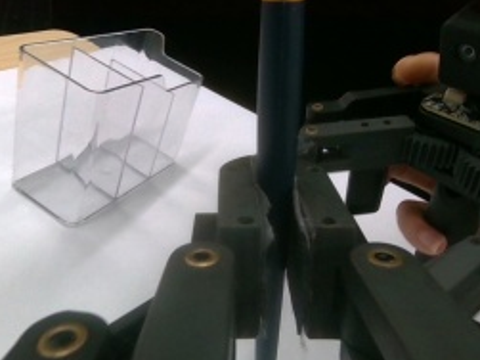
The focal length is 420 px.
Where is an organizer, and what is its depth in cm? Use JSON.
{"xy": [106, 94], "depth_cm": 22.5}
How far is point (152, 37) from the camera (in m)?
0.33
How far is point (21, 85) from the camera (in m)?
0.24
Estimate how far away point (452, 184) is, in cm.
16.6
